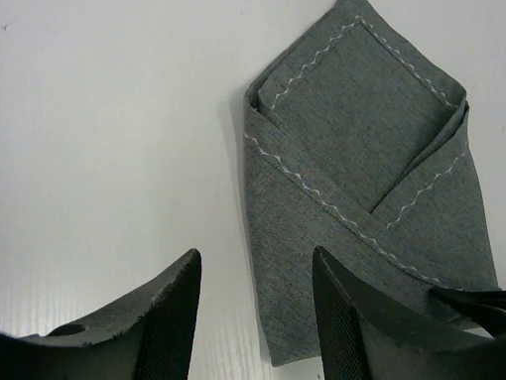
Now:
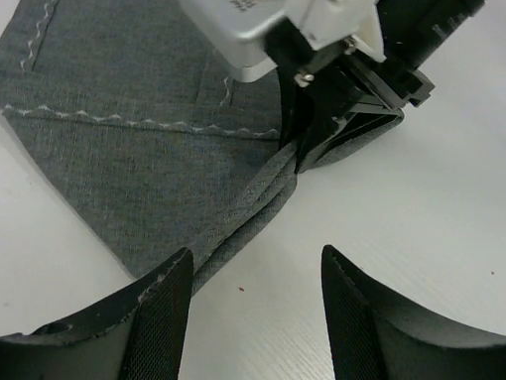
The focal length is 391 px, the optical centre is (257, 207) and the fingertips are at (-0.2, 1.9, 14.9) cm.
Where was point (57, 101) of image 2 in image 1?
[288, 158]
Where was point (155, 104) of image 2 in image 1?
[346, 197]
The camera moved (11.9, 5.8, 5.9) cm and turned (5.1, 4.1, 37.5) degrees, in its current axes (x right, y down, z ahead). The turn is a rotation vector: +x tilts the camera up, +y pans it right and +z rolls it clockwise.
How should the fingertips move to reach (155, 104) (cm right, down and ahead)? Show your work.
Match in image 1: (346, 197)
Lens distortion: small
Without the rotation = (346, 197) rotated by (-5.1, -4.1, -37.5) degrees = (306, 187)
Parallax in x = 306 - 155 = 151 px
Pixels from centre = 306 - 257 = 49 px
Depth = (focal length * move right - pixels from centre * move ahead) / parallax = (391 * 11.9 - 49 * 5.9) / 151 = (4652.9 - 289.1) / 151 = 4363.8 / 151 = 28.9 cm
Right of the camera = (x - centre x) * depth / focal length = (155 - 257) * 28.9 / 391 = -7.5 cm
Down from the camera = (y - centre y) * depth / focal length = (104 - 207) * 28.9 / 391 = -7.6 cm
Offset = (right, down, depth) - fingertips = (-7.5, -7.6, 28.9) - (-0.2, 1.9, 14.9) = (-7.3, -9.5, 14.0) cm
Is that point where the fingertips would close? no
